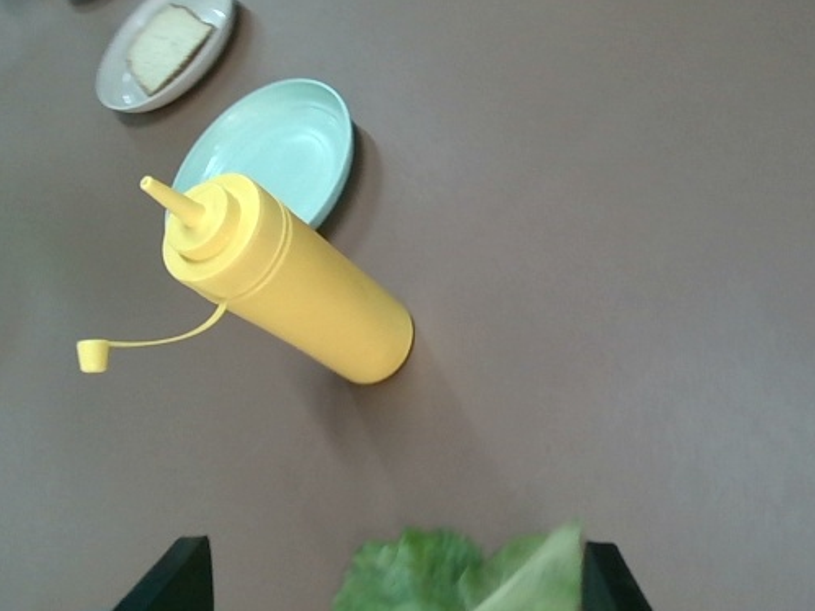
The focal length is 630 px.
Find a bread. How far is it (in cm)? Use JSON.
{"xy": [167, 44], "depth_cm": 72.3}
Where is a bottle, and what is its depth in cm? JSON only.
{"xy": [236, 245], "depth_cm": 29.1}
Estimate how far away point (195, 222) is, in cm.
29.6
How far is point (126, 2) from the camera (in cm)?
86.1
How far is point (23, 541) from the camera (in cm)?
52.8
